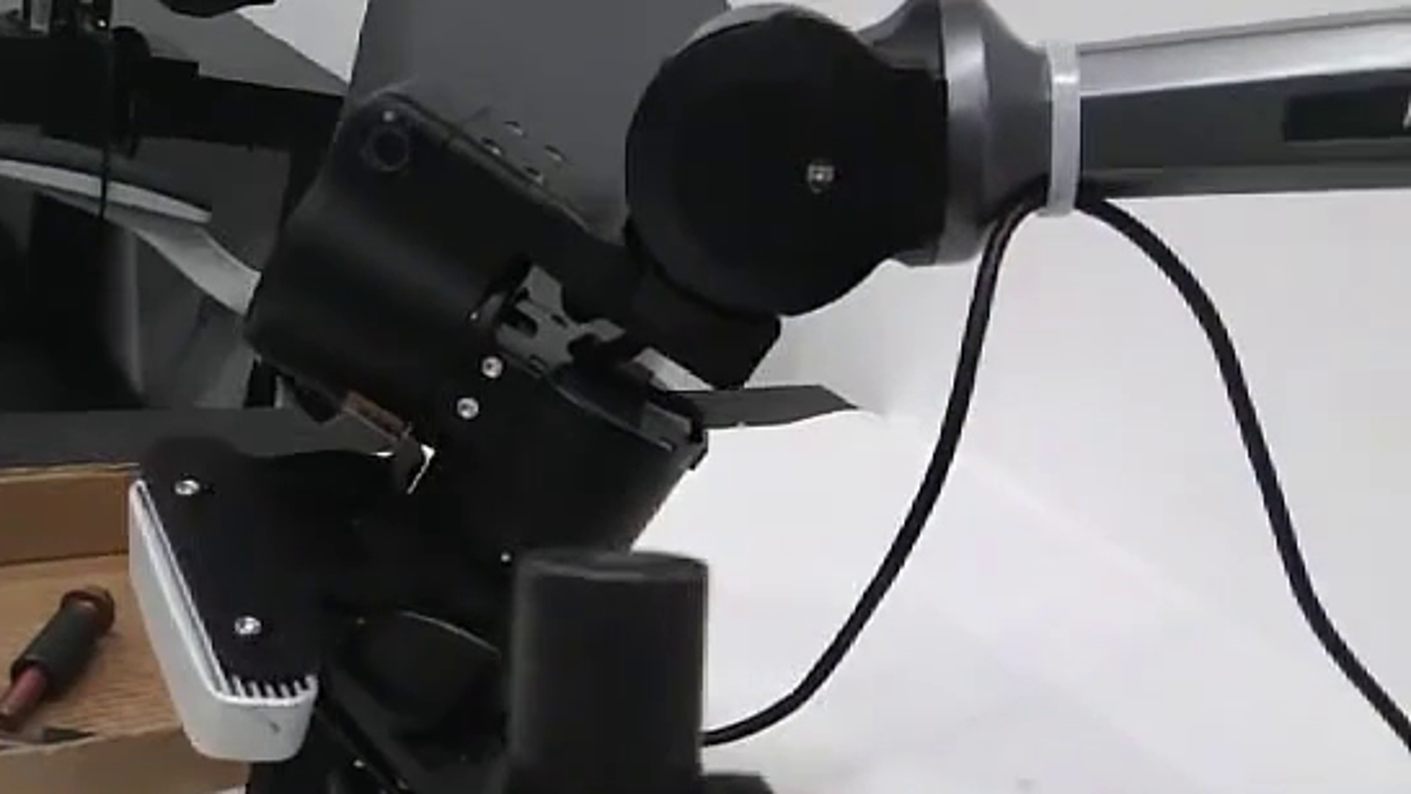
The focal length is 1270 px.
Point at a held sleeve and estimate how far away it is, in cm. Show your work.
Pixel: (606, 684)
Endpoints: (511, 752), (700, 756)
Span in pixels = sqrt((700 - 511)^2 + (756 - 752)^2) = 189 px
Physical span: about 1.7 cm
Depth = focal length * physical span / span in pixels = 1270 * 1.7 / 189 = 11.4 cm
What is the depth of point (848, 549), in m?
0.758
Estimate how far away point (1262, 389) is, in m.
0.795
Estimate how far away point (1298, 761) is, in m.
0.676
